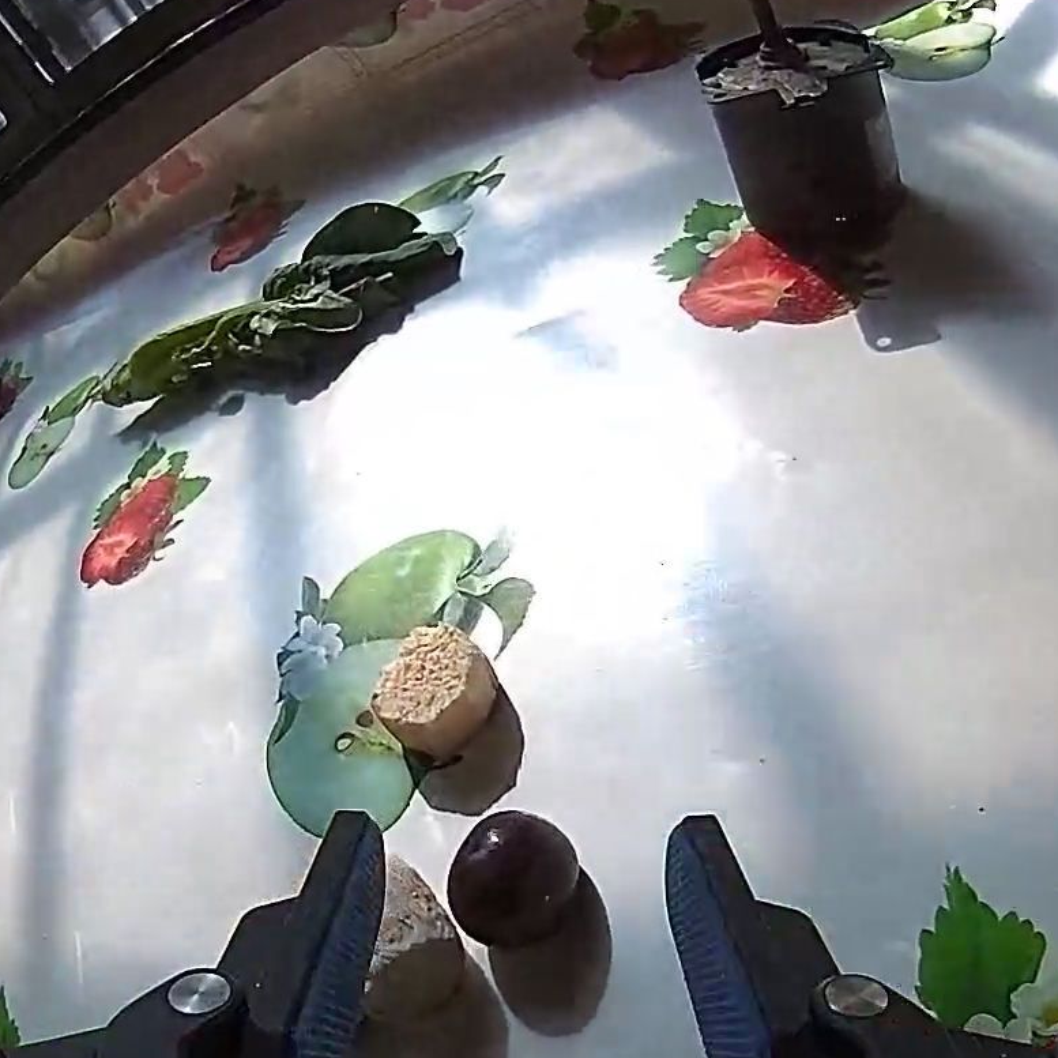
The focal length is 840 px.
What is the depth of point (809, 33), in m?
0.217
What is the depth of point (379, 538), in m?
0.245
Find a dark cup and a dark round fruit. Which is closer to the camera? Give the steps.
Dark cup: pixel (814, 170), depth ≈ 21.6 cm
Dark round fruit: pixel (512, 877), depth ≈ 14.6 cm
Comparison: 14.6 < 21.6
Answer: dark round fruit
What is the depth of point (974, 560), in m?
0.159
